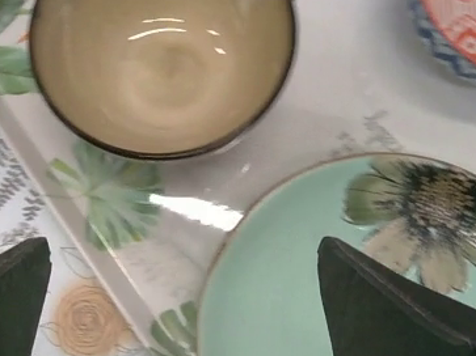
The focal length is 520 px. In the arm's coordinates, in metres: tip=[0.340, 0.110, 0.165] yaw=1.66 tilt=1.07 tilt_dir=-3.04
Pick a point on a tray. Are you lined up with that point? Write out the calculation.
Tray: pixel (357, 88)
Spot straight below the gripper: (193, 269)
Error right in the picture ≈ 0.099 m
Error up in the picture ≈ 0.108 m
Picture right, in the arm's axes = (cos(yaw), sin(yaw)) = (cos(1.66), sin(1.66)) = (-0.089, 0.996)
Picture up, in the arm's axes = (-sin(yaw), cos(yaw)) = (-0.996, -0.089)
Move = error right × picture right + error up × picture up = 0.099 × (-0.089, 0.996) + 0.108 × (-0.996, -0.089) = (-0.116, 0.089) m
New position = tip + move = (0.340, 0.110) + (-0.116, 0.089) = (0.224, 0.199) m
Length of the move = √((-0.116)² + 0.089²) = 0.146 m
Lined up (within 0.02 m)? 0.146 ≥ 0.02, so no
